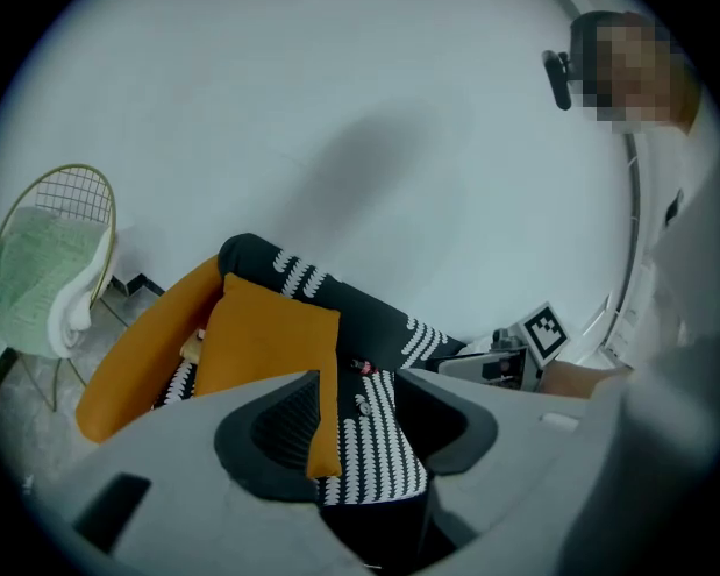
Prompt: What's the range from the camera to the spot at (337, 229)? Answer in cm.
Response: 58.3 cm

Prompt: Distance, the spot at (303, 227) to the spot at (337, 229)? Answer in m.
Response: 0.120 m

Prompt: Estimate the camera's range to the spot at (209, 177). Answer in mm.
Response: 423 mm

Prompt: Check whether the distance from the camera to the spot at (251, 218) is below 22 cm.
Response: no

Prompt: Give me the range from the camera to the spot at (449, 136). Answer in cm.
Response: 43.5 cm

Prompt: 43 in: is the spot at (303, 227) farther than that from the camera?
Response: no

